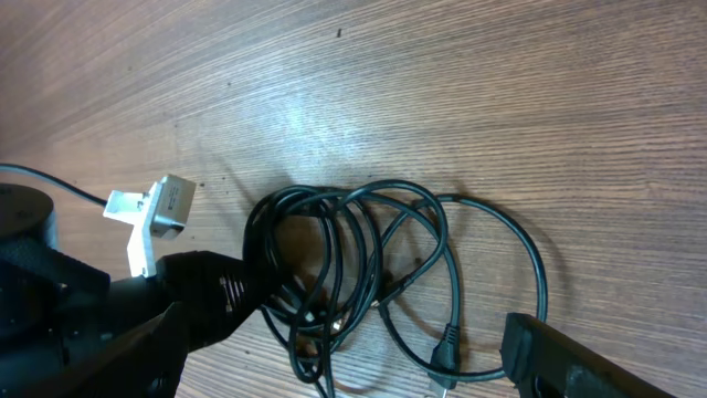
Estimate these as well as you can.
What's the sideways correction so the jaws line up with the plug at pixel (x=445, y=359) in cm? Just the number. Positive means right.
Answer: 7
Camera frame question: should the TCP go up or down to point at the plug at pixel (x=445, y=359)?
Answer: down
